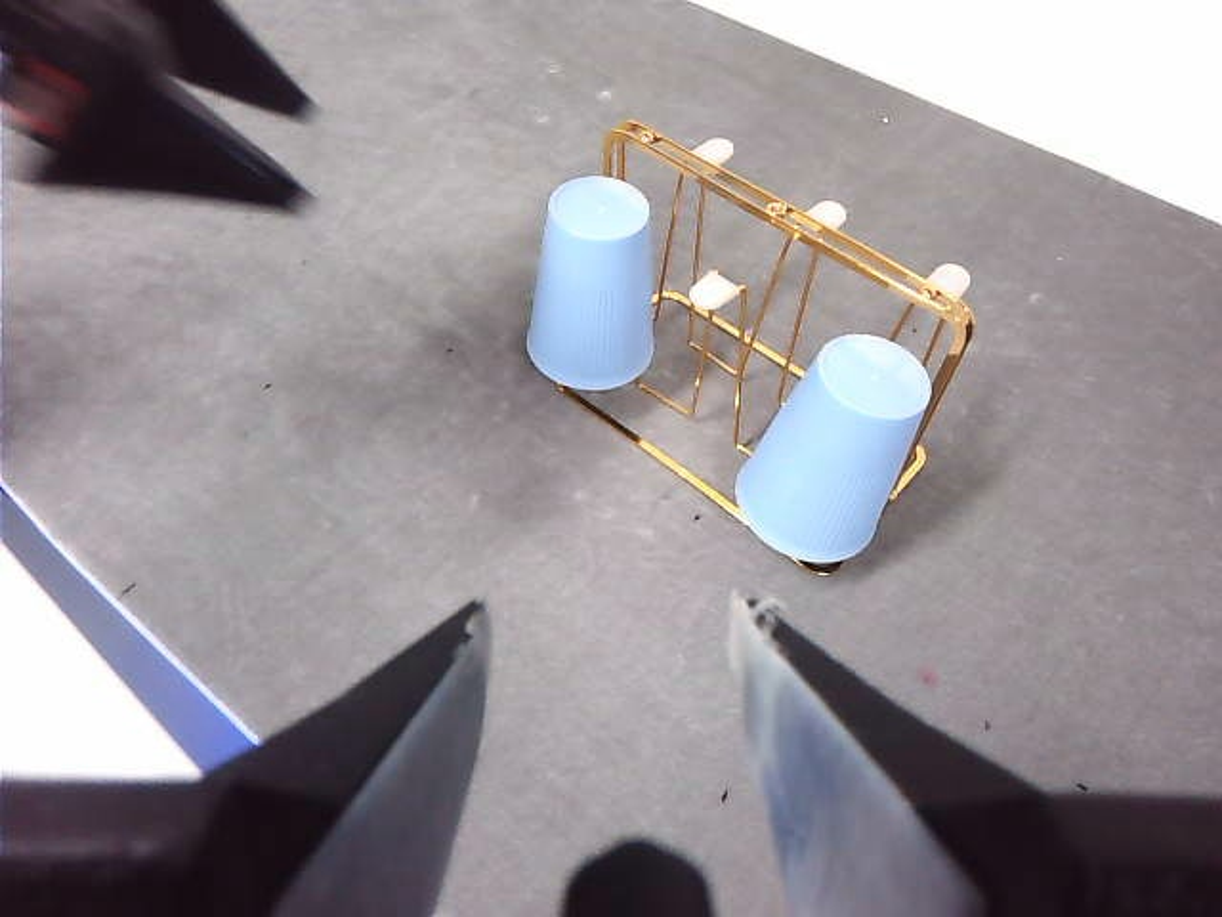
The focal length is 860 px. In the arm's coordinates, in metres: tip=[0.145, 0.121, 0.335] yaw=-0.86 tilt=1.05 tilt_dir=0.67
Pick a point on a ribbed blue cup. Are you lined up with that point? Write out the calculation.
Ribbed blue cup: pixel (592, 314)
Going straight down, the gripper lands: below the image
Gap right in the image ≈ -0.004 m
Gap up in the image ≈ 0.298 m
Image right, in the arm's axes = (cos(yaw), sin(yaw)) = (cos(-0.86), sin(-0.86)) = (0.652, -0.758)
Image up, in the arm's axes = (-sin(yaw), cos(yaw)) = (0.758, 0.652)
Move = gap right · image right + gap up · image up = -0.004 · (0.652, -0.758) + 0.298 · (0.758, 0.652) = (0.223, 0.197) m
New position = tip + move = (0.145, 0.121) + (0.223, 0.197) = (0.368, 0.318) m
Length of the move = √(0.223² + 0.197²) = 0.298 m
Lined up (within 0.02 m)? 0.298 ≥ 0.02, so no
